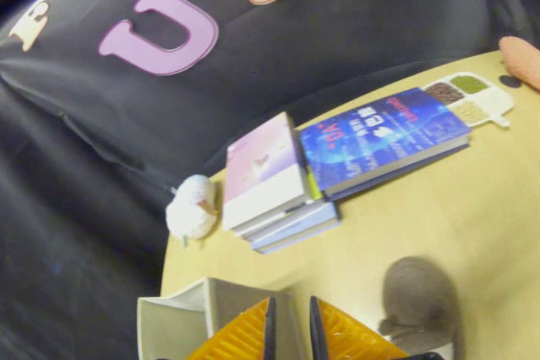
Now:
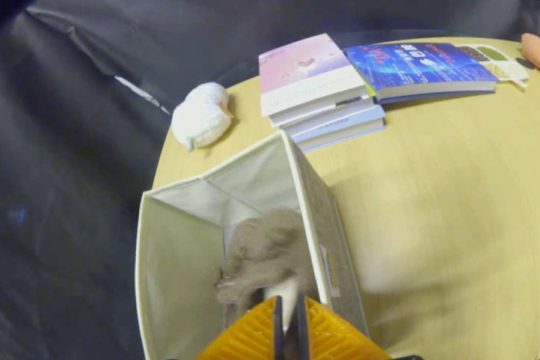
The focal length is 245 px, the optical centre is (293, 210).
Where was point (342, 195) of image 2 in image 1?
[299, 294]
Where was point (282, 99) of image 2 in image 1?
[237, 213]
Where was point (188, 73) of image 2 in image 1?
[183, 157]
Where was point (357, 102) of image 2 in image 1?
[305, 206]
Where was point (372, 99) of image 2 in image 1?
[320, 199]
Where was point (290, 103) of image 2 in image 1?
[243, 218]
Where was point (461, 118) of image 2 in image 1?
[423, 197]
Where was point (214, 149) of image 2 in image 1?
[206, 241]
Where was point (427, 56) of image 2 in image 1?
[384, 121]
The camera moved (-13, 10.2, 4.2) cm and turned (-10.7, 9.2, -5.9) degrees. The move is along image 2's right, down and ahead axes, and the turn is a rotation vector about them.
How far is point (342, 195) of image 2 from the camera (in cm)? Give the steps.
Match in image 1: (299, 294)
Lens distortion: too large to triangulate
Estimated depth ≈ 34.2 cm
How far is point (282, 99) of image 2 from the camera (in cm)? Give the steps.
Match in image 1: (237, 213)
Lens distortion: too large to triangulate
Estimated depth ≈ 31.7 cm
